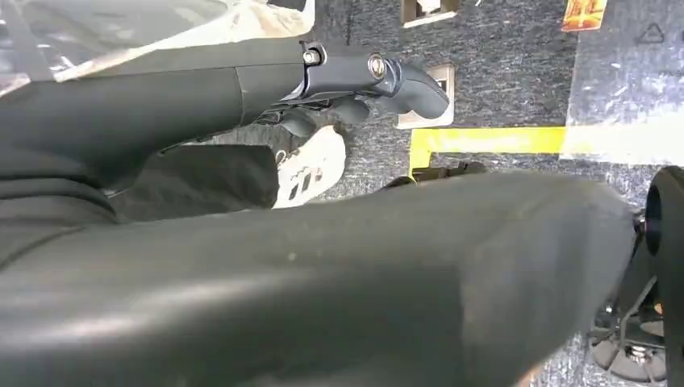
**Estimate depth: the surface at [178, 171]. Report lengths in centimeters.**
about 63.9 cm

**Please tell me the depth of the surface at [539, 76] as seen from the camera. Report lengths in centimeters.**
about 60.0 cm

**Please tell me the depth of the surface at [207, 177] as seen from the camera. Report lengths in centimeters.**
about 65.9 cm

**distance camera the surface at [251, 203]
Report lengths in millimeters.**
about 698 mm

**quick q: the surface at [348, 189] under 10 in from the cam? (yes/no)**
no

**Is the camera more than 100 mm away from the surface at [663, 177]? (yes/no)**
yes

